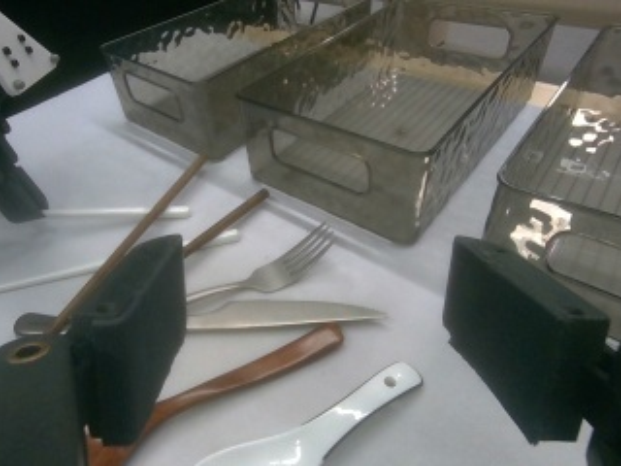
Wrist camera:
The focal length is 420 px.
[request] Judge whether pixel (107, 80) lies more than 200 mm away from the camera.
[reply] yes
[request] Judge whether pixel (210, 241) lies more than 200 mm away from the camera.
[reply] yes
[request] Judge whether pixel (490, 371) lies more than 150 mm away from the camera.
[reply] no
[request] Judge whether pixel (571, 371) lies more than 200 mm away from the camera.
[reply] no
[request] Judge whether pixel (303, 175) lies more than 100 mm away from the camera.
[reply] yes
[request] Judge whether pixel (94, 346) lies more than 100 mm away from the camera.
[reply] no
